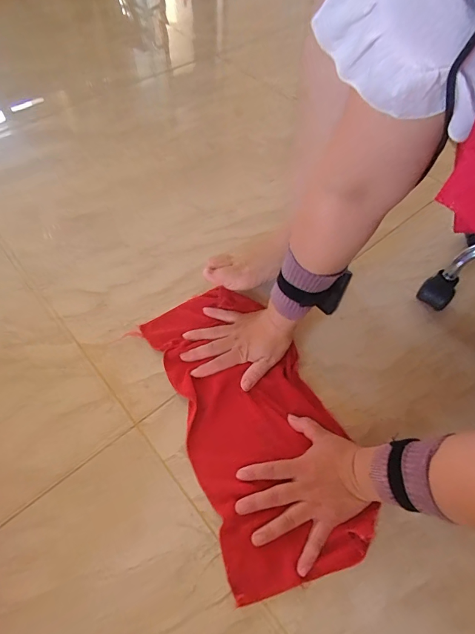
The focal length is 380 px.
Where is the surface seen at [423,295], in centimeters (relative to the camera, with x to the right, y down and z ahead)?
(30.4, -3.5, 62.1)

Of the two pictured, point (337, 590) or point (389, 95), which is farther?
point (337, 590)

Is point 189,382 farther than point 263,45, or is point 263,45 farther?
point 263,45

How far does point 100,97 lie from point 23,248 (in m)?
0.494

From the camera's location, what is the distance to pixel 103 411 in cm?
54.1

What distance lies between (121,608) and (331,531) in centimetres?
25.0

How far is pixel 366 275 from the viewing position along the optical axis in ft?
2.177

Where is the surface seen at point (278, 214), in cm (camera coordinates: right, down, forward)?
(8.1, -20.4, 75.7)

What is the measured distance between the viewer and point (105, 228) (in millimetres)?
729

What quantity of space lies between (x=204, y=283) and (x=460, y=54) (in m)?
0.482

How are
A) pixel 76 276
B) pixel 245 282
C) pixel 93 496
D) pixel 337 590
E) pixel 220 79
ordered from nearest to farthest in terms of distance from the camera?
pixel 337 590, pixel 93 496, pixel 245 282, pixel 76 276, pixel 220 79

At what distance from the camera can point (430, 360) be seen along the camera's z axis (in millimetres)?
597

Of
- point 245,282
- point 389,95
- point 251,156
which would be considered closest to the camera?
point 389,95

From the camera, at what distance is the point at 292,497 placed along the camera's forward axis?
18.37 inches

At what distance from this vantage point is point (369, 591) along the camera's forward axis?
42.8cm

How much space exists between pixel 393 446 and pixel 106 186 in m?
0.704

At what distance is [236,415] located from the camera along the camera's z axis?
53.4cm

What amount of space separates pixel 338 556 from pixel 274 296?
12.95 inches

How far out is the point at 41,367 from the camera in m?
0.571

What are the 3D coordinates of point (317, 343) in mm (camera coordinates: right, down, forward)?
(126, 43, 602)

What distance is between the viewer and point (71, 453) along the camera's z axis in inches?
19.97

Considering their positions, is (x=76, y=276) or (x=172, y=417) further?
(x=76, y=276)

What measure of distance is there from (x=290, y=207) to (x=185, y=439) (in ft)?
1.599
